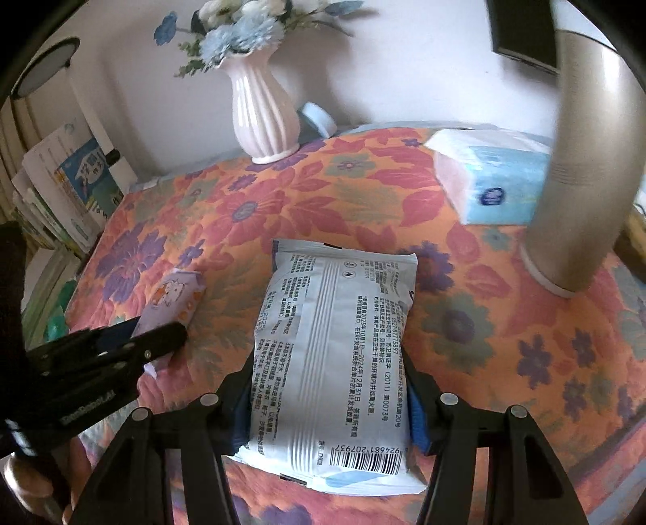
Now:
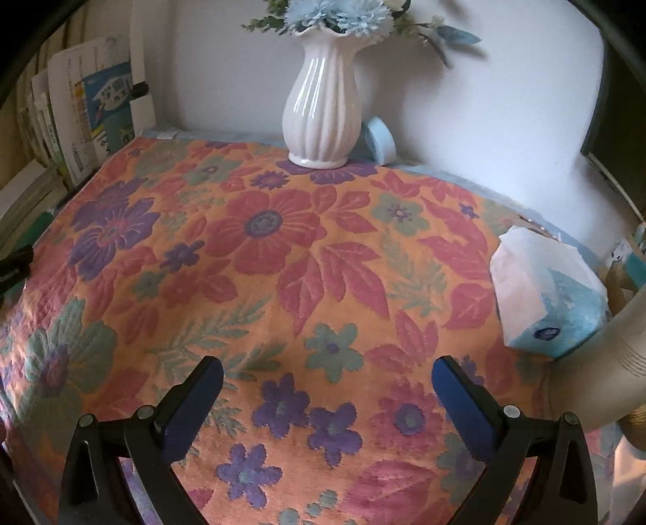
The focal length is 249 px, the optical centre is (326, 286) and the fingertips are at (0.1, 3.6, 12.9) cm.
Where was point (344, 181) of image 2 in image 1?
[299, 160]
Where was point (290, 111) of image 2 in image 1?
[238, 126]
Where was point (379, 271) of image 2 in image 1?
[337, 208]
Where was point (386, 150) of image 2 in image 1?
[326, 125]
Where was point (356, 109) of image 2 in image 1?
[287, 104]
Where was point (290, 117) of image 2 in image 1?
[240, 131]
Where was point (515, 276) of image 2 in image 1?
[451, 168]
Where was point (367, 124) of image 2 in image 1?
[302, 111]
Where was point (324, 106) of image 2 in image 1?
[261, 112]
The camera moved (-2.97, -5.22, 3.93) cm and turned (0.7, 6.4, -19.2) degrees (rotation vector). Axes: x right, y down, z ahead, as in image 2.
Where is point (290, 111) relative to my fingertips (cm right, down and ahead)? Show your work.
Match in image 1: (238, 126)
Lens distortion: noticeable, but triangulation still works here
Without the rotation = (238, 126) rotated by (-0.7, -6.4, 19.2) degrees = (267, 100)
Parallax in x = 267 - 290 = -23 px
Pixels from centre = 267 - 326 = -59 px
Depth = (focal length * move right - pixels from centre * move ahead) / parallax = (249 * (-2.97) - (-59) * 3.93) / (-23) = (-739.53 - (-231.87)) / (-23) = -507.66 / (-23) = 22.1 cm
Right of the camera ~ -3.9 cm
Down from the camera ~ -19.2 cm
Offset = (right, down, depth) - fingertips = (-3.9, -19.2, 22.1) - (0.1, 3.6, 12.9) = (-4.0, -22.8, 9.2) cm
Would closing now pinch that exact spot? no
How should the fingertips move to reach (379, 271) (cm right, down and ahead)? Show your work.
Match in image 1: (337, 208)
Lens distortion: small
Without the rotation = (337, 208) rotated by (-0.7, -6.4, 19.2) degrees = (334, 215)
Parallax in y = 215 - 271 = -56 px
Pixels from centre = 215 - 286 = -71 px
Depth = (focal length * move down - pixels from centre * move ahead) / parallax = (249 * (-5.22) - (-71) * 3.93) / (-56) = (-1299.78 - (-279.03)) / (-56) = -1020.75 / (-56) = 18.2 cm
Right of the camera = (x - centre x) * depth / focal length = (379 - 326) * 18.2 / 249 = 3.9 cm
Down from the camera = (y - centre y) * depth / focal length = (271 - 286) * 18.2 / 249 = -1.1 cm
Offset = (right, down, depth) - fingertips = (3.9, -1.1, 18.2) - (0.1, 3.6, 12.9) = (3.8, -4.7, 5.3) cm
Would closing now pinch that exact spot? no
